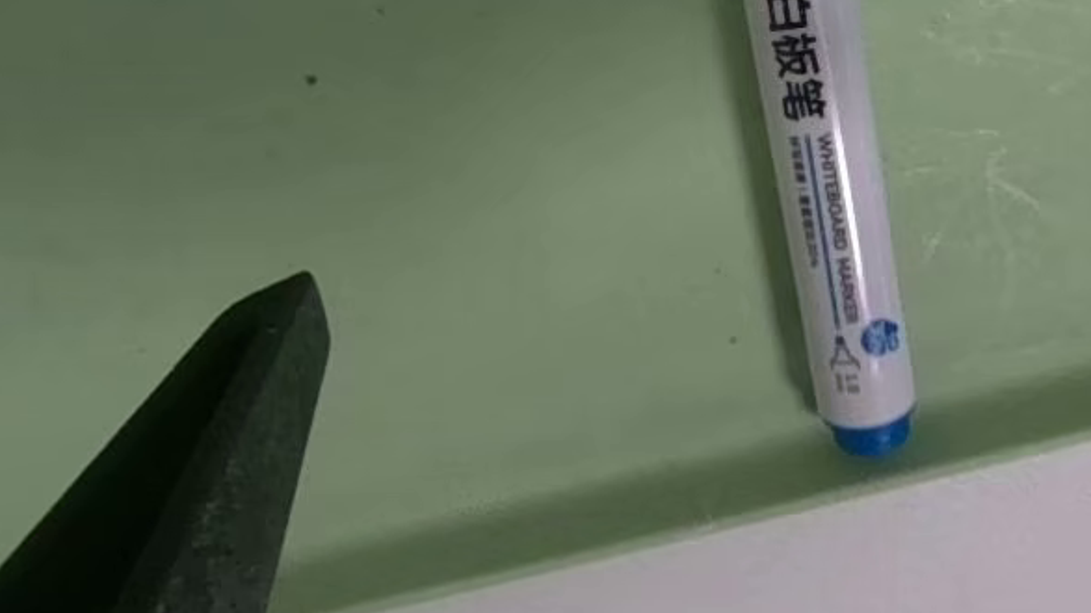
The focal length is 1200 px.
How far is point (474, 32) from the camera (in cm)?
17.6
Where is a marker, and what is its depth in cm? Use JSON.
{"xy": [824, 112], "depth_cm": 17.2}
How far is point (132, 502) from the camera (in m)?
0.090
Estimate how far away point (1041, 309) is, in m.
0.207
